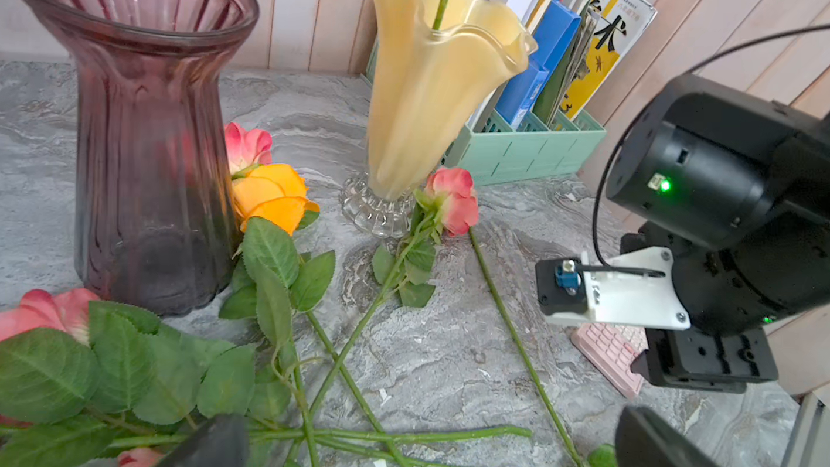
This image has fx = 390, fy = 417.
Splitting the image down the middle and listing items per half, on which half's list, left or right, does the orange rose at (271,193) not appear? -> Right.
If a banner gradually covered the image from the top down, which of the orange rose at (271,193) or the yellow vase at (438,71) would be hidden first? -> The yellow vase.
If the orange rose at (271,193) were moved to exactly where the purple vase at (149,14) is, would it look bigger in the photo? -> Yes.
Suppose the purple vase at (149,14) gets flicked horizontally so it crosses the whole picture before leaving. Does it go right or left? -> Right.
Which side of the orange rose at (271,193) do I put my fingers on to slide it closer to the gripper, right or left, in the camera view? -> Left.
